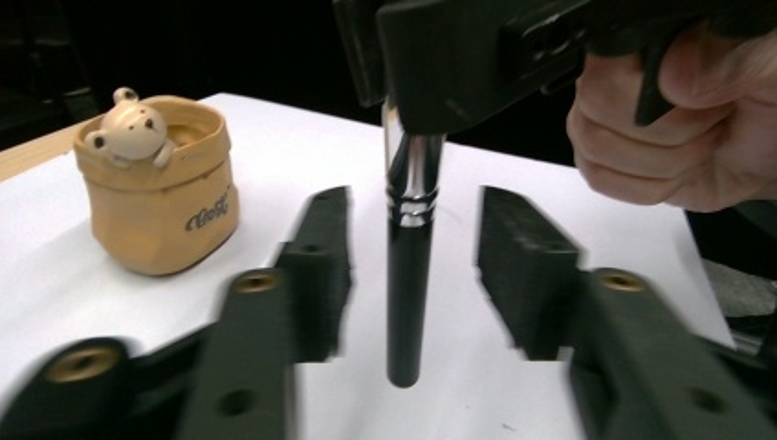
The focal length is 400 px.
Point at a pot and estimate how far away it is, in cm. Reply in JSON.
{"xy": [158, 187], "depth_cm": 20.3}
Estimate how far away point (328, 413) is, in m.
0.179
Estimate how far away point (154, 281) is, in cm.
23.3
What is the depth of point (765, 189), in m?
0.149
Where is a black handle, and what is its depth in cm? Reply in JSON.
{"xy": [407, 303], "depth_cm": 11.0}
